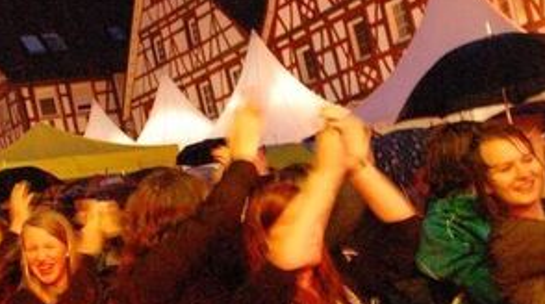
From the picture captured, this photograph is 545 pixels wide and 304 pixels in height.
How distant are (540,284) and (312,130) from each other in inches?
582

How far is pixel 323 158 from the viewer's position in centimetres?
375

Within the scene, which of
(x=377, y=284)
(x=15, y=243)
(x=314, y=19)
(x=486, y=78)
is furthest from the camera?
(x=314, y=19)

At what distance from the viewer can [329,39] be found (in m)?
30.8

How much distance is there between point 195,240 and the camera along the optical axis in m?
3.88

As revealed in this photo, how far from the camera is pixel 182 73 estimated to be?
37.1m

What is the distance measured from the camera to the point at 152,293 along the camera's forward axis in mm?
3986

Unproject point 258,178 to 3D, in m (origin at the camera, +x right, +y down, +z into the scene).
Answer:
(-0.05, 0.09, 3.99)

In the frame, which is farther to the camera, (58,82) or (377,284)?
(58,82)

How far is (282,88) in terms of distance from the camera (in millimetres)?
19428

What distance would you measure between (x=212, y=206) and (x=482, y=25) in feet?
39.6

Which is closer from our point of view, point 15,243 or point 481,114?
point 15,243

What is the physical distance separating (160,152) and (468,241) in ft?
54.2

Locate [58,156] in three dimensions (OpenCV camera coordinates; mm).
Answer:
(-3426, 75, 19398)

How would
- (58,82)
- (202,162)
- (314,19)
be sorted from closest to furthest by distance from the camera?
1. (202,162)
2. (314,19)
3. (58,82)

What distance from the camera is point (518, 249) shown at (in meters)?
3.70

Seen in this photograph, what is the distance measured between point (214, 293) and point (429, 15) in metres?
12.7

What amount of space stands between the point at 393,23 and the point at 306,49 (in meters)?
3.88

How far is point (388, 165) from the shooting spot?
47.9 ft

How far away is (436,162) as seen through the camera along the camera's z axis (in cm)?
493

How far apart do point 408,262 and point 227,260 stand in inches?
27.9

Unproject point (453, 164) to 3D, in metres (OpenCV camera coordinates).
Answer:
(0.74, 0.05, 4.86)

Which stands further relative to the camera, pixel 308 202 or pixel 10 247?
pixel 10 247
